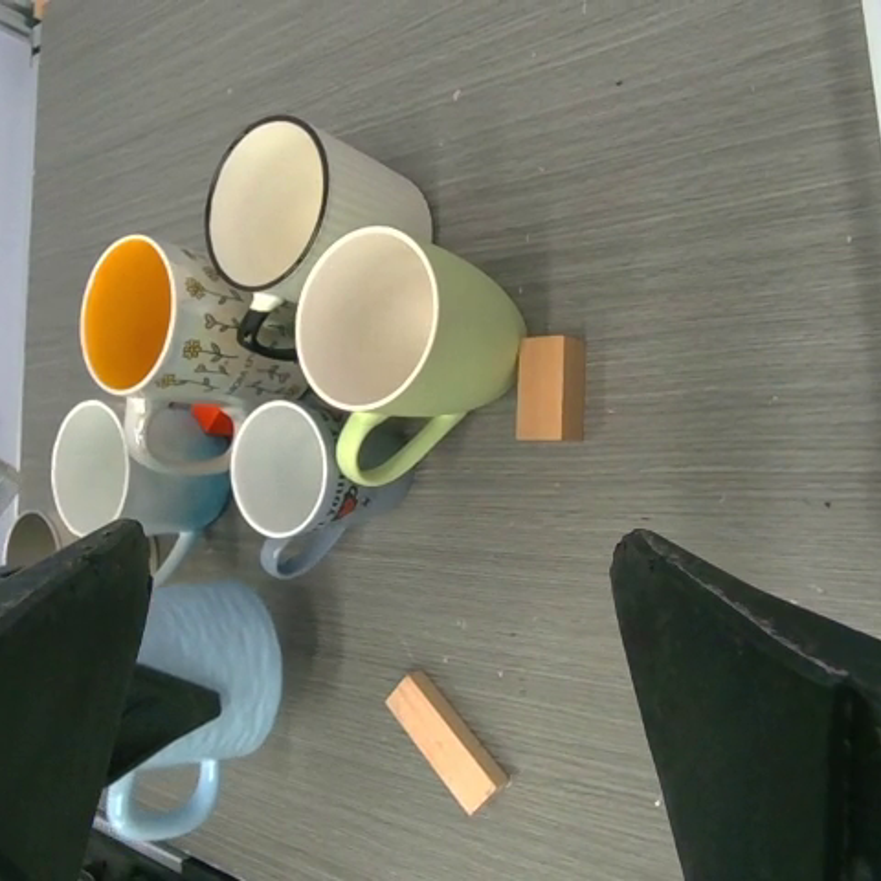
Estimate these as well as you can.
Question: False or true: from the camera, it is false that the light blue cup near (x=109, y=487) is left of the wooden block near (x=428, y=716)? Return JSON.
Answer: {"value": "false"}

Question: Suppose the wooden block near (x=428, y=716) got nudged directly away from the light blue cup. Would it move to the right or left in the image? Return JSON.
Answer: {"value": "right"}

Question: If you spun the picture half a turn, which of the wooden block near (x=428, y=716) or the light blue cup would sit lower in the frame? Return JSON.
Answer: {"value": "the light blue cup"}

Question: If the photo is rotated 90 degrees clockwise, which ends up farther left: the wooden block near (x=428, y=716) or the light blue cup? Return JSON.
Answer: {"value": "the wooden block"}

